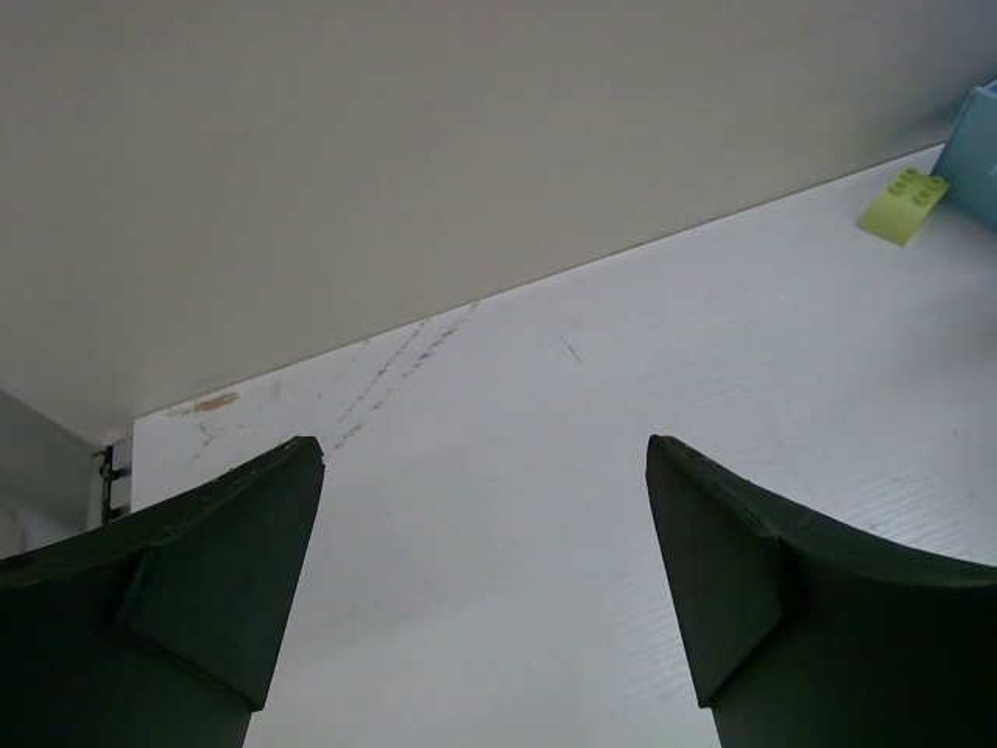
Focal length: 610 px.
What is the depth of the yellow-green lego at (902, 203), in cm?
40.9
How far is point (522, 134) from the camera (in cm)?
32.7
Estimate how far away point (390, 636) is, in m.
0.31
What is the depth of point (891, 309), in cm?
37.6
